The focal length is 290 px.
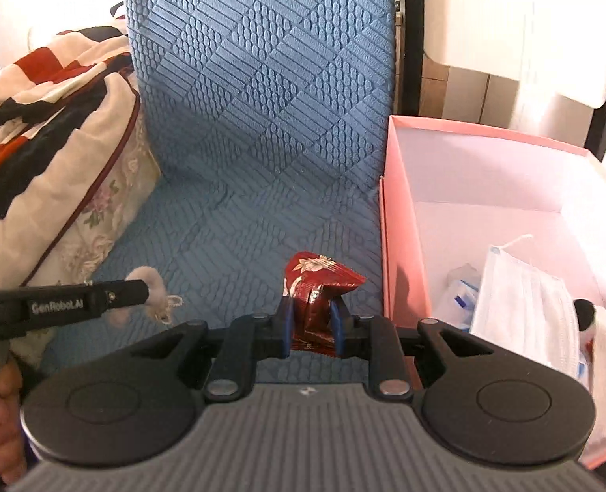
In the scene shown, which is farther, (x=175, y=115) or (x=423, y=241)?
(x=175, y=115)

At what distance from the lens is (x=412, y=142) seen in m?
0.29

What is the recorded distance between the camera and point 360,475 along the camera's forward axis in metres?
0.04

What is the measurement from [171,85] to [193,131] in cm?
7.7

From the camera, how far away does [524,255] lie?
280 mm

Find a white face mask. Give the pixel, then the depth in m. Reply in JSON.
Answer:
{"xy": [522, 301], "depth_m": 0.173}

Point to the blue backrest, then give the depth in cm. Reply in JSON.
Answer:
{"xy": [265, 88], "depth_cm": 31.5}

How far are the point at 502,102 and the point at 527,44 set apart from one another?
82.9 cm

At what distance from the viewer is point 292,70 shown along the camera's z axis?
29.2cm

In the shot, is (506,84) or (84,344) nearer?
(84,344)

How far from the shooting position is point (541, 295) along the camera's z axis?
0.18 meters

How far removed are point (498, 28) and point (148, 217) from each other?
19.59 inches

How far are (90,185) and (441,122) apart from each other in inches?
16.36

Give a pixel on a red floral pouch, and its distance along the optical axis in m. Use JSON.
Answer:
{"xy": [318, 289], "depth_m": 0.118}

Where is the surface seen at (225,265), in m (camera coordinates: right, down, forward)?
(-0.083, 0.022, 0.309)

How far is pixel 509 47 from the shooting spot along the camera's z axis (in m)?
0.20

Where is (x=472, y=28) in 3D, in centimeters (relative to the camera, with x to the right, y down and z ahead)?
(17.5, -22.3, 20.5)

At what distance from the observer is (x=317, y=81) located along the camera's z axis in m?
0.29

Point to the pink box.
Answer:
(399,242)

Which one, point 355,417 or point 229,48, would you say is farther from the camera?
point 229,48

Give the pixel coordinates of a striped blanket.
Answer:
[48,80]

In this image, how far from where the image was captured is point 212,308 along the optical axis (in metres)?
0.28
